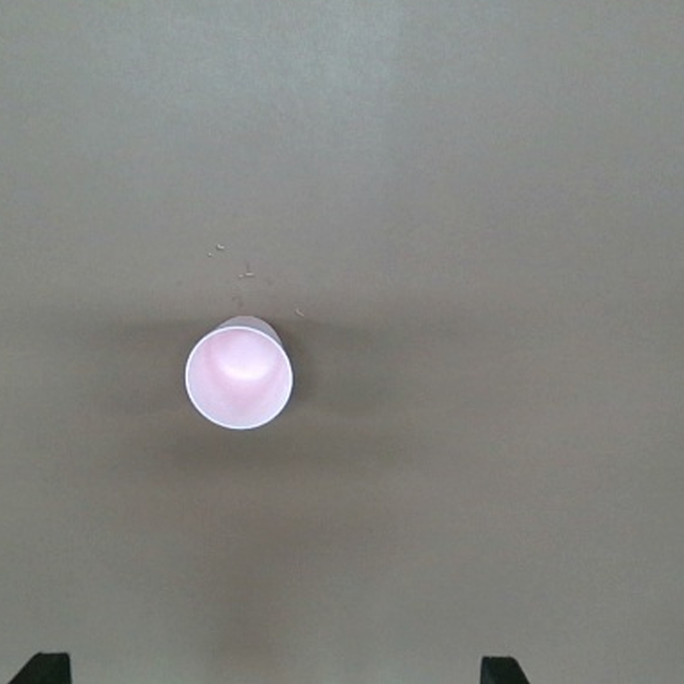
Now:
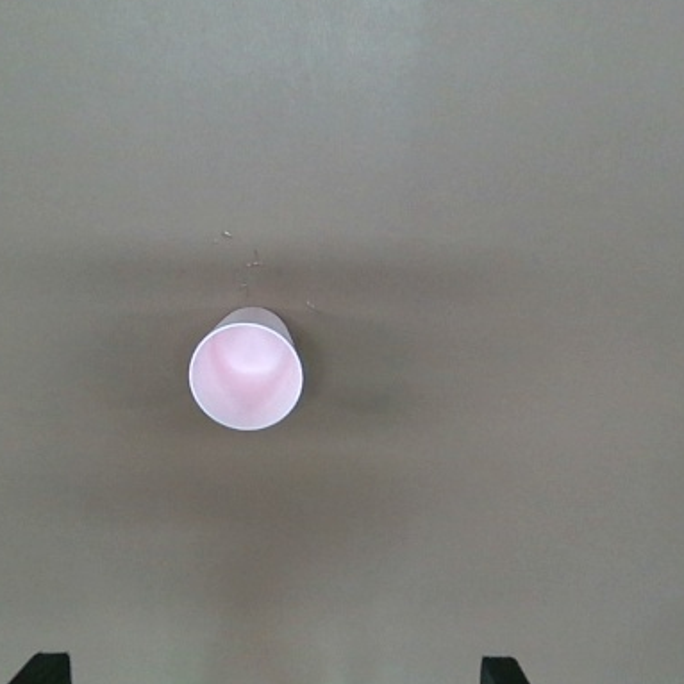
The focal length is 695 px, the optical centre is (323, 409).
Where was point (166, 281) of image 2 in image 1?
[164, 292]
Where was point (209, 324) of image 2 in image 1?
[204, 331]
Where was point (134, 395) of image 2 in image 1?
[133, 402]
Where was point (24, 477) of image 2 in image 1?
[27, 484]
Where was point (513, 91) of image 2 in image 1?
[484, 111]
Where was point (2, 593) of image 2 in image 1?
[5, 601]
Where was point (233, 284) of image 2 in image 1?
[226, 295]
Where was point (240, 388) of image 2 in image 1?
[233, 391]
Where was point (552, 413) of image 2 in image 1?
[533, 414]
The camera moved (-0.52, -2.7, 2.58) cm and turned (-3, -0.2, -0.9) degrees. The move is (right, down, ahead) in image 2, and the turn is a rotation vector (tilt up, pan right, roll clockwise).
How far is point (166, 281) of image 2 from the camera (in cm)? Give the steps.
Same point in image 1: (164, 292)
Lens distortion: small
With the camera's turn undone = (164, 292) rotated by (3, 0.2, 0.9) degrees = (167, 252)
Disparity in y = 252 − 281 = -29 px
Pixels from centre = 252 − 409 = -157 px
Depth = (focal length × move down − pixels from centre × move ahead) ÷ disparity = (695 × (-2.7) − (-157) × 2.58) ÷ (-29) = (-1876.5 − (-405.06)) ÷ (-29) = -1471.44 ÷ (-29) = 50.7 cm
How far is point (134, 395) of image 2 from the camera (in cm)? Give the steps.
Same point in image 1: (133, 402)
Lens distortion: small
With the camera's turn undone = (133, 402) rotated by (3, 0.2, 0.9) degrees = (136, 363)
Disparity in y = 363 − 395 = -32 px
Pixels from centre = 363 − 409 = -46 px
Depth = (focal length × move down − pixels from centre × move ahead) ÷ disparity = (695 × (-2.7) − (-46) × 2.58) ÷ (-32) = (-1876.5 − (-118.68)) ÷ (-32) = -1757.82 ÷ (-32) = 54.9 cm
